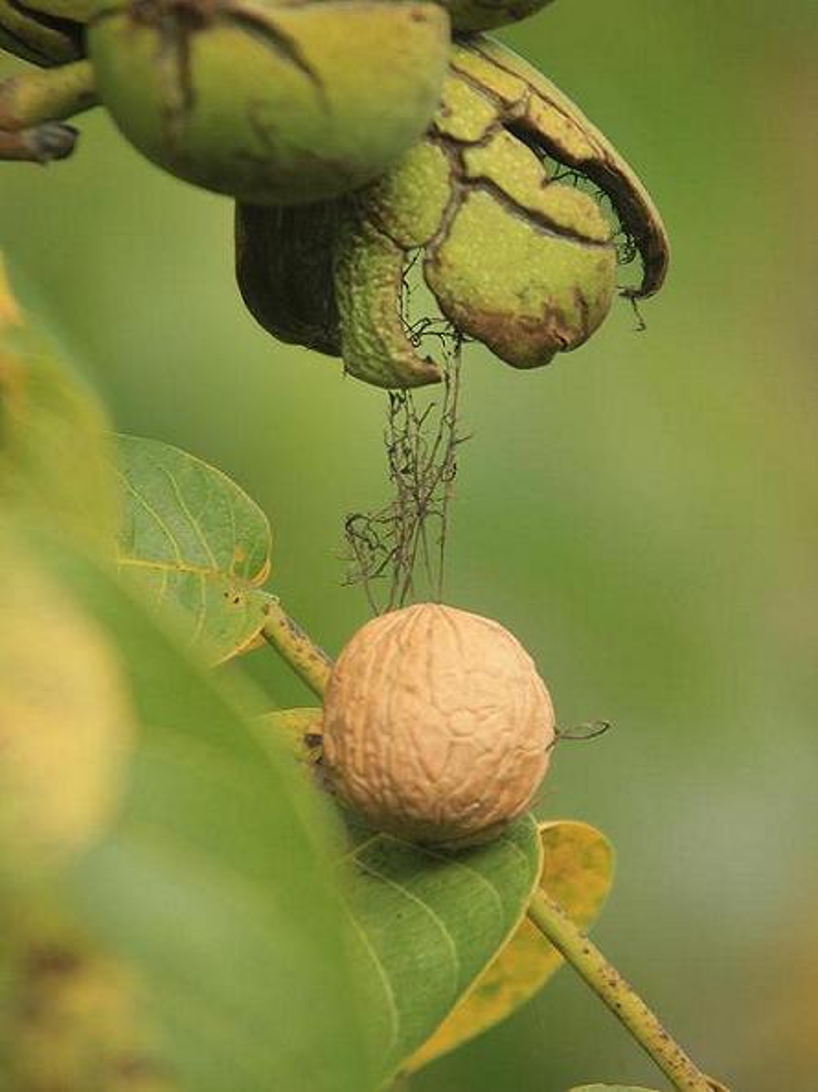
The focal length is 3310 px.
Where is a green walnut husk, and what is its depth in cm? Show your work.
Position in the image: (462, 232)
Opposite edges: (256, 313), (627, 170)
Apparent span = √((627 - 256)² + (313 - 170)²) = 398 px
True span ≈ 5.4 cm
Distance from the camera = focal length · true span / apparent span = 3310 · 5.4 / 398 = 44.9 cm
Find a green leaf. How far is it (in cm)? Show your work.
Position in the image: (432, 925)
Opposite edges: (377, 1056), (524, 817)
Apparent span = √((524 - 377)² + (1056 - 817)²) = 281 px
True span ≈ 4.2 cm
Distance from the camera = focal length · true span / apparent span = 3310 · 4.2 / 281 = 49.5 cm
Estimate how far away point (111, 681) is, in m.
0.362
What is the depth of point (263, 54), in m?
0.396
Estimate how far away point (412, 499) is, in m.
0.541
